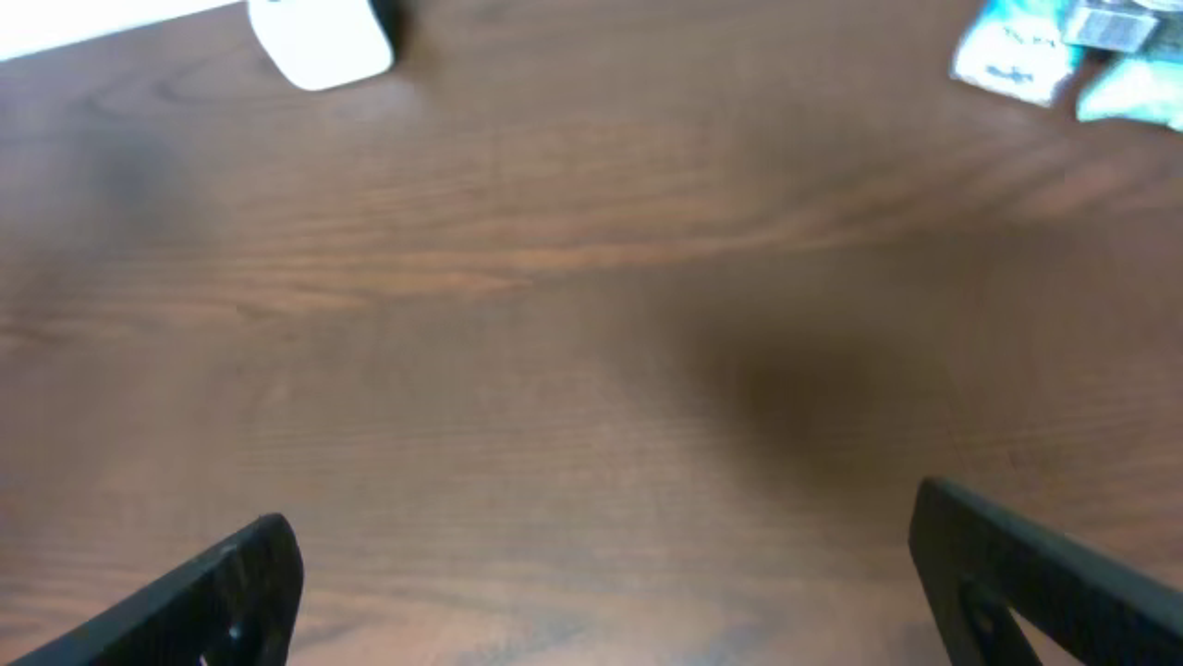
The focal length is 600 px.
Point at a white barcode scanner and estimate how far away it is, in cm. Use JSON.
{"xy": [322, 36], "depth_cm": 42.7}
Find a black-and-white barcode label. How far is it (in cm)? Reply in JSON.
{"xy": [1102, 36], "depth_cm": 29.4}
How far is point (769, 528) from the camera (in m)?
0.266
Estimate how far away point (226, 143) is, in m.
0.472
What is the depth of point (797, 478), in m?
0.273
